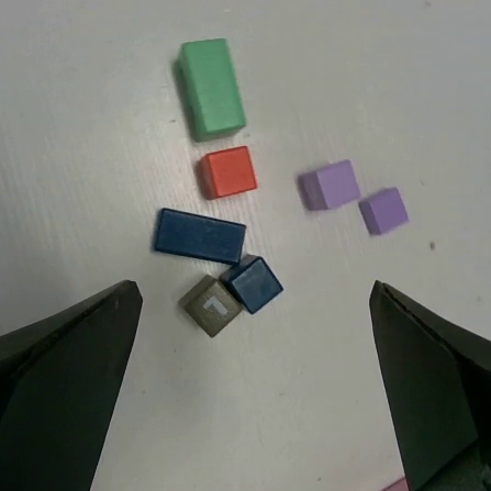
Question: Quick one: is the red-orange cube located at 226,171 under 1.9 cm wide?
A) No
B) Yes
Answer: A)

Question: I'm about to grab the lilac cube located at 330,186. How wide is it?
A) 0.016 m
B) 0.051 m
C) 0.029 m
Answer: C)

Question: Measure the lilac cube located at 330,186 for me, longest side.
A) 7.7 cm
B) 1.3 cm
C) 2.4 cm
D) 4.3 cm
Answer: D)

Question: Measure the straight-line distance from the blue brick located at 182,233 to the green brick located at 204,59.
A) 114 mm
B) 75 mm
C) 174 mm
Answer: A)

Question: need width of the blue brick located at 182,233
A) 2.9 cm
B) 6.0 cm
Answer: A)

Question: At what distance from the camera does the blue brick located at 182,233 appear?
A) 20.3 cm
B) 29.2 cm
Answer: B)

